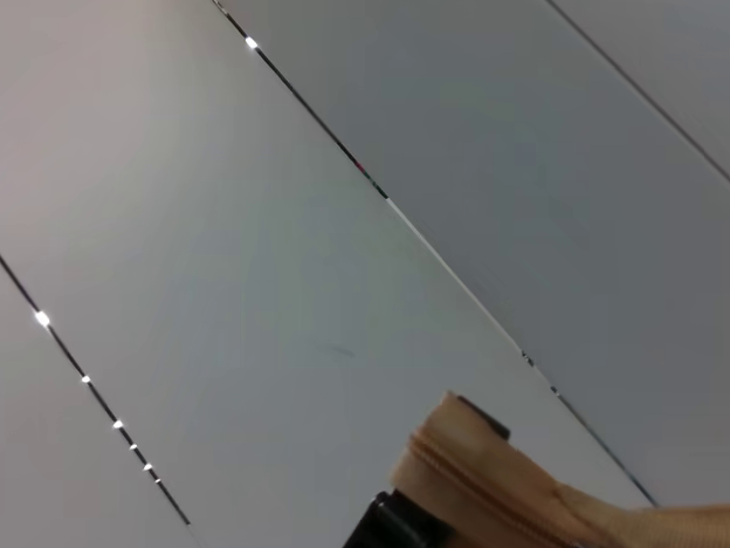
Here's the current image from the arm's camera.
how about point [169, 413], is it farther than 400 mm from the camera
a. No b. Yes
Answer: b
how about point [655, 26], is it farther than 300 mm from the camera
a. Yes b. No
Answer: a
how about point [181, 323], is it farther than 380 mm from the camera
a. No b. Yes
Answer: b
how about point [87, 439], is it farther than 1000 mm from the camera
a. No b. Yes
Answer: a
how about point [574, 20], is it farther than 1000 mm from the camera
a. Yes b. No
Answer: b
how about point [177, 491], is it farther than 400 mm from the camera
a. Yes b. No
Answer: a
Could you estimate how far point [198, 46] is from the camera?
a. 415 mm b. 1977 mm c. 906 mm
Answer: c
